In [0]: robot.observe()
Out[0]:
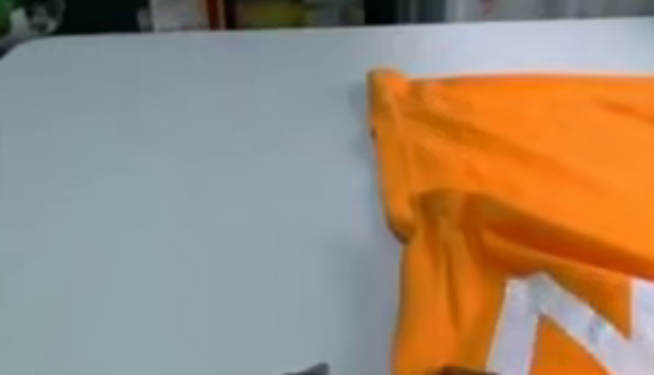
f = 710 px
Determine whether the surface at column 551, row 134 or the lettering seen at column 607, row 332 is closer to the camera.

The lettering seen at column 607, row 332

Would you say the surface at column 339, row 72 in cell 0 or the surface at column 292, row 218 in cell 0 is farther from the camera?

The surface at column 339, row 72 in cell 0

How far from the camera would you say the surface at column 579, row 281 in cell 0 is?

Approximately 27.4 centimeters

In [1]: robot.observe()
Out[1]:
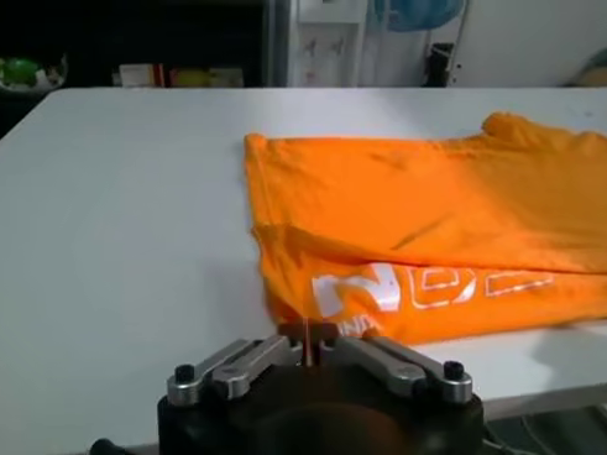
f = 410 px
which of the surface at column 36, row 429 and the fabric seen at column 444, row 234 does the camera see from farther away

The fabric seen at column 444, row 234

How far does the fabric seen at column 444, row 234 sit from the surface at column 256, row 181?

Approximately 18.9 centimeters

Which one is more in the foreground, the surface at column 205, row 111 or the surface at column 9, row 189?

The surface at column 9, row 189

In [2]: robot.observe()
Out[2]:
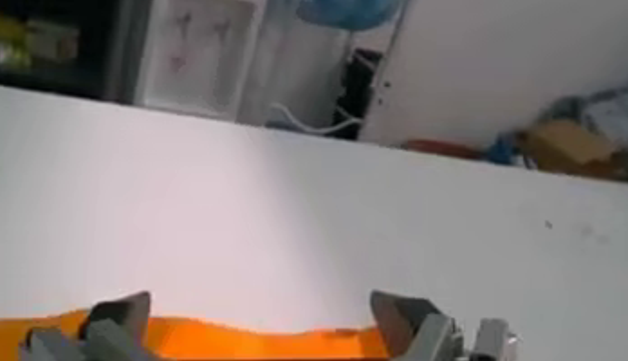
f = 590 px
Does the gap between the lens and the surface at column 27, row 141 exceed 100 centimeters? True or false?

False

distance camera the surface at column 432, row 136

Approximately 245.8 centimeters

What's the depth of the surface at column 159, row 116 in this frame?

Approximately 61.6 centimeters

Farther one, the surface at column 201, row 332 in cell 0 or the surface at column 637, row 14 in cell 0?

The surface at column 637, row 14 in cell 0

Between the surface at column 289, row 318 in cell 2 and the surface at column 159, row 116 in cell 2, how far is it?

Approximately 31.2 centimeters

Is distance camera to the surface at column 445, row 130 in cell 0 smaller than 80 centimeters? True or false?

True

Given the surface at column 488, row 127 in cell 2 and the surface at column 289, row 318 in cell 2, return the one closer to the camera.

The surface at column 289, row 318 in cell 2

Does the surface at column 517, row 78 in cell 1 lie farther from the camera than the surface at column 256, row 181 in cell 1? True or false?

True

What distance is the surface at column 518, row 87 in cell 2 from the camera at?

Approximately 248.6 centimeters

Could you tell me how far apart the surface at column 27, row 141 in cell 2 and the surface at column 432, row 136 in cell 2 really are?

Approximately 210.6 centimeters

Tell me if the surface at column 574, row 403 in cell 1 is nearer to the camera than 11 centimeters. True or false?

False

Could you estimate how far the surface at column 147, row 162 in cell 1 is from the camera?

Approximately 44.7 centimeters

